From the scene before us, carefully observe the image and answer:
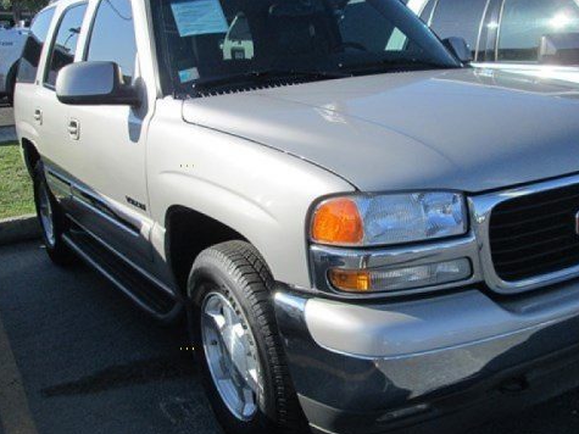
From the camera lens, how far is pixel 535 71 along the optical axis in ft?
15.2

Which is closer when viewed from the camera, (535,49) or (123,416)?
(123,416)

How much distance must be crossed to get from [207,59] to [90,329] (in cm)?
189

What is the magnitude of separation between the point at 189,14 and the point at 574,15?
285cm

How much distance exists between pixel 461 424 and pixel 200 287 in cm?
117

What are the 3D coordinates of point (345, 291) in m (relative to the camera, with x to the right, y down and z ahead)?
(0.17, 0.22, 1.96)

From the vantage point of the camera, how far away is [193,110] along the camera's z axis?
2.75 metres

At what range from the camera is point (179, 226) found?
293 cm

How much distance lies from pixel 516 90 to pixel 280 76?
107cm

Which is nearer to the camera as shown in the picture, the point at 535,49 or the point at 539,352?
the point at 539,352

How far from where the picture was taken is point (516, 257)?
2059mm

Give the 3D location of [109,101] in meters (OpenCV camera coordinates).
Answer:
(-0.82, -0.53, 3.05)

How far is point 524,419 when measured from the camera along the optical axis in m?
2.83

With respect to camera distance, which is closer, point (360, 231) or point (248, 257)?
point (360, 231)

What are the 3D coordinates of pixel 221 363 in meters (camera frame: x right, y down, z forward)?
(-0.29, 0.63, 2.82)

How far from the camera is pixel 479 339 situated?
6.19 feet

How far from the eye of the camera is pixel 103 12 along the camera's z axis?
12.3 ft

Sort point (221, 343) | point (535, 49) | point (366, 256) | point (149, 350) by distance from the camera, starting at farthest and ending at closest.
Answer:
point (535, 49), point (149, 350), point (221, 343), point (366, 256)

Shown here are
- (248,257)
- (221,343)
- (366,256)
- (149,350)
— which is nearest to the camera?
(366,256)

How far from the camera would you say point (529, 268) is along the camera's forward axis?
209 cm

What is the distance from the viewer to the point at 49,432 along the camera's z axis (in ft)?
9.94

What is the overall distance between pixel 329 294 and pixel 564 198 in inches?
33.4

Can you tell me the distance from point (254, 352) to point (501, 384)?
858 millimetres
